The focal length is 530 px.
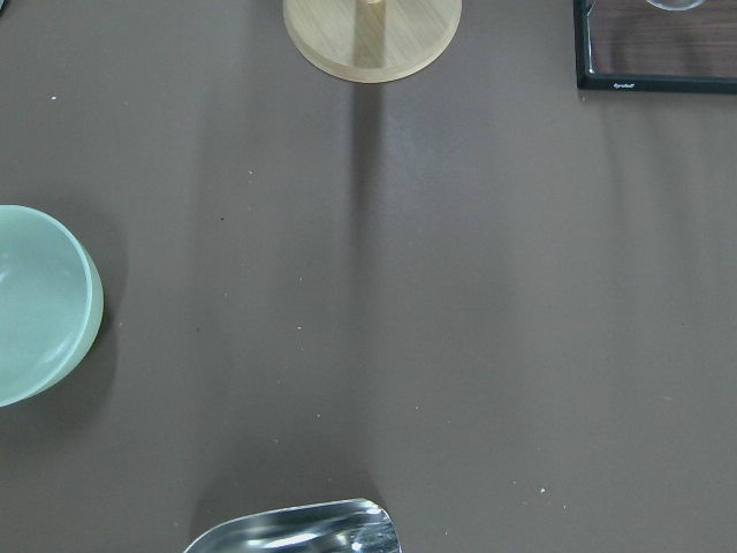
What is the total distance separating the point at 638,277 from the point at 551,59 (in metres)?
0.19

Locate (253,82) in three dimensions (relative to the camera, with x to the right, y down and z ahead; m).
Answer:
(-0.097, -0.161, 0.445)

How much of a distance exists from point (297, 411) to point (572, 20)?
394 millimetres

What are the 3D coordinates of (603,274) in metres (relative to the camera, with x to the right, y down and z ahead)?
(0.176, 0.000, 0.401)

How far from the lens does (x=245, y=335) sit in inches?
15.55

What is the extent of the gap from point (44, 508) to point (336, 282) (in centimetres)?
25.7

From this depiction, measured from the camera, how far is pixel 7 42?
45.8 cm

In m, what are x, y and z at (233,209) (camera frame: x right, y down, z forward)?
(-0.107, -0.052, 0.418)

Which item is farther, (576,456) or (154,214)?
(154,214)

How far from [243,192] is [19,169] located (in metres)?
0.18

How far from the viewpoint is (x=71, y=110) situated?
0.44 m

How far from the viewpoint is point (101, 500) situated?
0.37m

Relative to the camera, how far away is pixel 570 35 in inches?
17.73

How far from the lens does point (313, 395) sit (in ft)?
1.26

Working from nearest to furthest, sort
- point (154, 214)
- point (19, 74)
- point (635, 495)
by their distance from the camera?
point (635, 495) → point (154, 214) → point (19, 74)

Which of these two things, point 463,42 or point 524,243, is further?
point 463,42

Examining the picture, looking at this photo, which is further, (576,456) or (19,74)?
(19,74)

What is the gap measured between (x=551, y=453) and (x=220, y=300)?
0.26 m

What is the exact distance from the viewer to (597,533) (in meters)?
0.36

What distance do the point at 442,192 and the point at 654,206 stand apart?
0.16 m

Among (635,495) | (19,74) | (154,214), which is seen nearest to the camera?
(635,495)

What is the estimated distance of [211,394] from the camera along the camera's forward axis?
0.39 meters

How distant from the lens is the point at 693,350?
0.39 m
